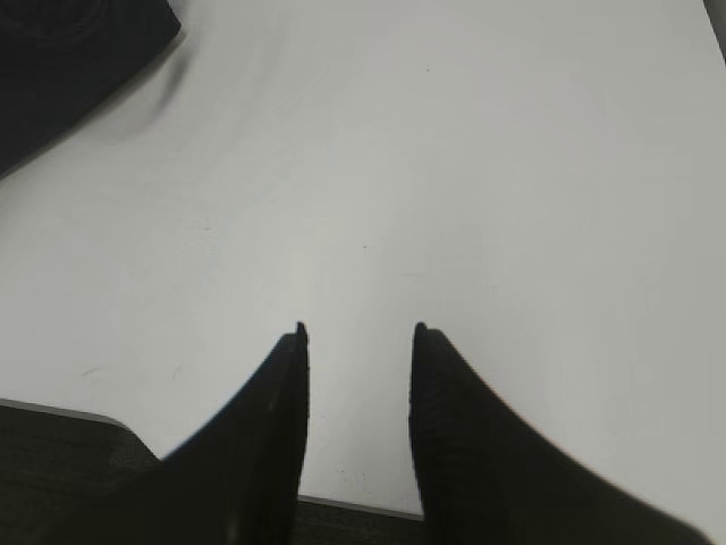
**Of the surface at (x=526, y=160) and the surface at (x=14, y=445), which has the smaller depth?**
The surface at (x=526, y=160).

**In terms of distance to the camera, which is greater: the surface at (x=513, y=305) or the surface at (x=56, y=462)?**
The surface at (x=56, y=462).

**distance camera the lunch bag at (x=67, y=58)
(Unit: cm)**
40.7 cm.

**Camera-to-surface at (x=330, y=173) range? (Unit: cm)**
44.6 cm.

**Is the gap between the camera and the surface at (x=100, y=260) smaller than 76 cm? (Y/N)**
Y.

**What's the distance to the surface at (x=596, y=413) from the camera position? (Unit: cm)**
34.4 cm.

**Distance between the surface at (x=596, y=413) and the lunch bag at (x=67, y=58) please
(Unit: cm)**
43.5 cm.

